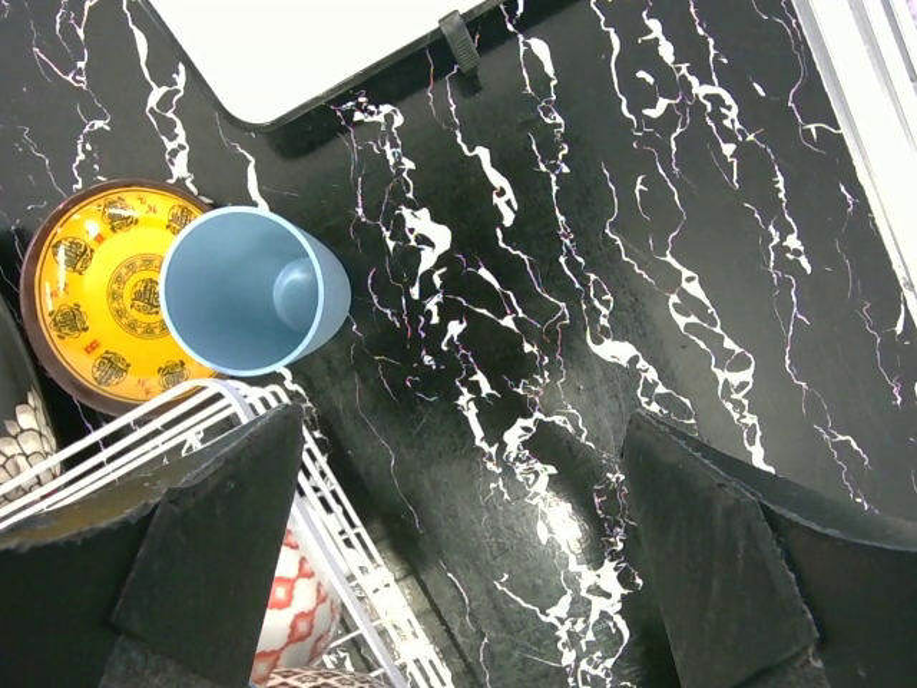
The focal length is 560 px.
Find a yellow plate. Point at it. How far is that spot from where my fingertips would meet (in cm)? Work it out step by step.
Where the fingertips would meet: pixel (457, 423), depth ≈ 14.9 cm
Yellow plate: pixel (96, 330), depth ≈ 36.6 cm
Forward = object depth - fingertip depth = 36.6 - 14.9 = 21.7 cm
Right of the fingertips ≈ -24.0 cm
Down from the fingertips ≈ -3.2 cm
Distance = √(forward² + right² + down²) = √(21.7² + (-24.0)² + (-3.2)²) = 32.5 cm
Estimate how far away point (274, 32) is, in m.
0.297
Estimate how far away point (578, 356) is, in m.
0.358
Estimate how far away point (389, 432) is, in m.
0.367
